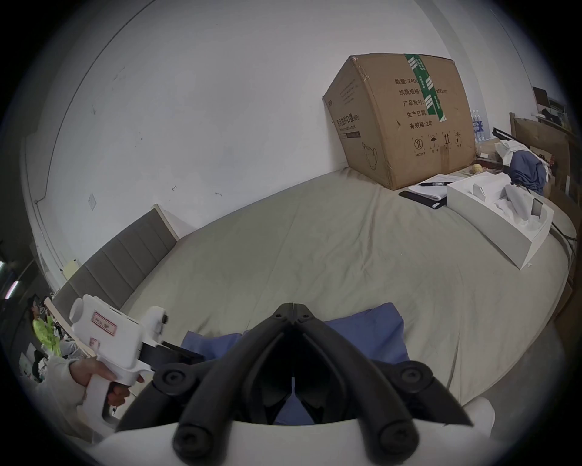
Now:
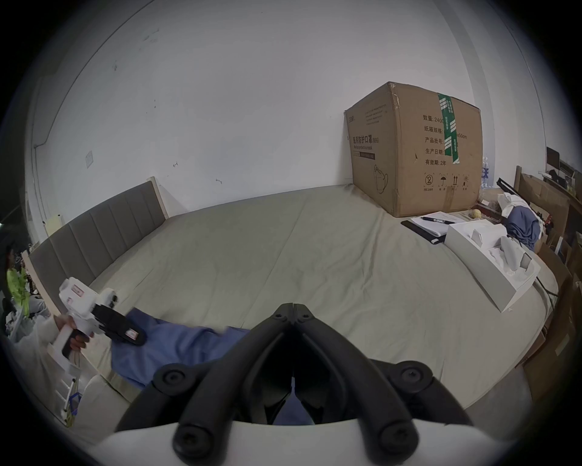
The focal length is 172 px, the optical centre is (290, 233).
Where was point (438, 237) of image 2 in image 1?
[439, 200]
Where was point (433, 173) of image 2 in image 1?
[421, 136]
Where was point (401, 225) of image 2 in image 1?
[399, 196]
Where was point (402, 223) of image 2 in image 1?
[400, 194]
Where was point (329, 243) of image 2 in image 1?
[327, 230]
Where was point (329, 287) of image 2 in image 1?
[328, 274]
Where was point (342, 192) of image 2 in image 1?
[338, 177]
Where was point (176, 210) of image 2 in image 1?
[185, 230]
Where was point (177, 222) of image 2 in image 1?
[187, 241]
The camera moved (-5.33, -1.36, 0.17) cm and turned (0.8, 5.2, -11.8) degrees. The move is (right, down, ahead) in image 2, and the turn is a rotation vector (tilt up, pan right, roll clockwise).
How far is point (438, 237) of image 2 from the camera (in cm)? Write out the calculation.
In image 1: (439, 200)
Lens distortion: too large to triangulate
Estimated depth ~ 39.0 cm
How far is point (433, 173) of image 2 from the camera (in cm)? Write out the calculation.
In image 1: (421, 136)
Lens distortion: too large to triangulate
Estimated depth ~ 47.6 cm
